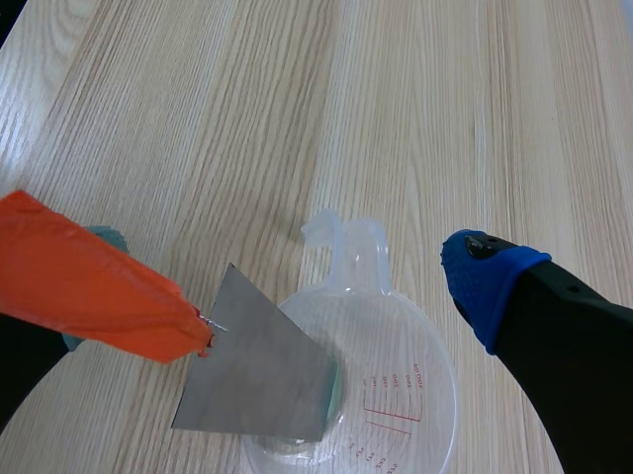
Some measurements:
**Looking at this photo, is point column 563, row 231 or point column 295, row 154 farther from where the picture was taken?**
point column 563, row 231

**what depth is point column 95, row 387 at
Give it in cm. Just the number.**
19.5

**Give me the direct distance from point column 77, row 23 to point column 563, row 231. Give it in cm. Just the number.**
41.1

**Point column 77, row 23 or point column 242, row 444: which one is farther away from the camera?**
point column 77, row 23

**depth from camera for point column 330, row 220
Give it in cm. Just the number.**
26.8

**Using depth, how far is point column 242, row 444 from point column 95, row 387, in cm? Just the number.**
8.2

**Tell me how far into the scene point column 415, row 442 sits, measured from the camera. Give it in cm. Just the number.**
16.6

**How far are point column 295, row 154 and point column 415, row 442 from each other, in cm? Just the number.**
19.4

